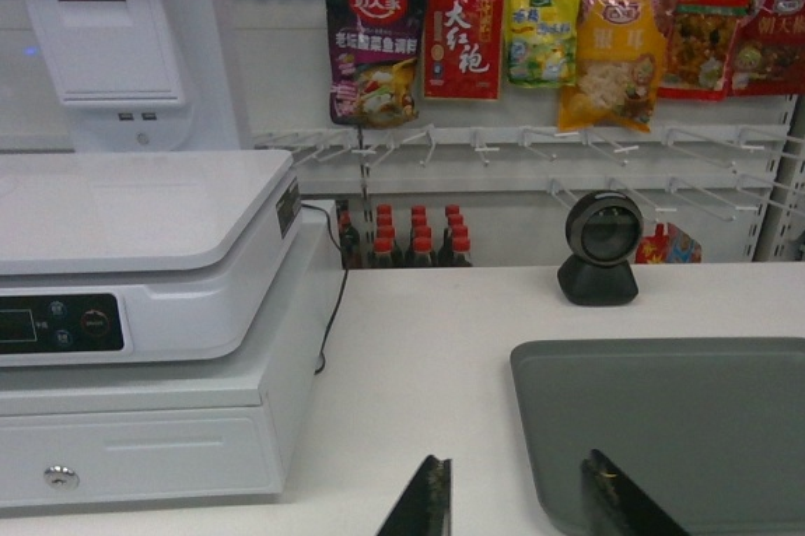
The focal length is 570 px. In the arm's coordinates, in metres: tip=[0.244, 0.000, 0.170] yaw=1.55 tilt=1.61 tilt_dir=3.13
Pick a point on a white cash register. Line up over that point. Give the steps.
White cash register: pixel (139, 322)
Going straight down, the gripper lands: below the image
Error right in the image: about -0.203 m
Error up in the image: about 0.224 m
Image right, in the arm's axes = (cos(yaw), sin(yaw)) = (cos(1.55), sin(1.55)) = (0.021, 1.000)
Image up, in the arm's axes = (-sin(yaw), cos(yaw)) = (-1.000, 0.021)
Move = error right * image right + error up * image up = -0.203 * (0.021, 1.000) + 0.224 * (-1.000, 0.021) = (-0.228, -0.198) m
New position = tip + move = (0.244, 0.000) + (-0.228, -0.198) = (0.016, -0.198) m
Length of the move = sqrt((-0.228)^2 + (-0.198)^2) = 0.302 m
Lined up before moving (within 0.02 m)? 0.302 >= 0.02, so no
